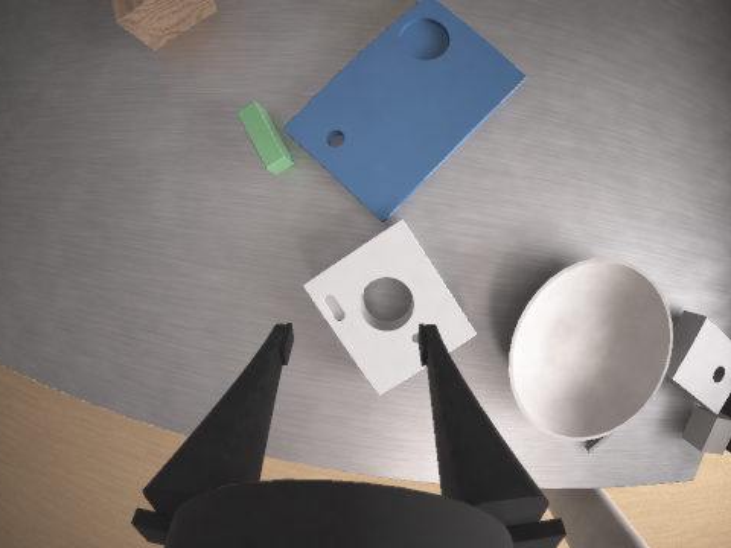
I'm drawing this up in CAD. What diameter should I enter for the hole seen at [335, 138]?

1.3 centimeters.

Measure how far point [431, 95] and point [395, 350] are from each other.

18.7 centimeters.

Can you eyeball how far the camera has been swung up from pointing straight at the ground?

6°.

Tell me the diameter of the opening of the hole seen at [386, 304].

3.7 centimeters.

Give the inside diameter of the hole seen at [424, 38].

3.9 centimeters.

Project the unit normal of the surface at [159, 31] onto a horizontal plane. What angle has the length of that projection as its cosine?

0°.

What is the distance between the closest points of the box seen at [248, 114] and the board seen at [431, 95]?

0.6 centimeters.

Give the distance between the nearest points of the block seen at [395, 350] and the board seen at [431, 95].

0.6 centimeters.

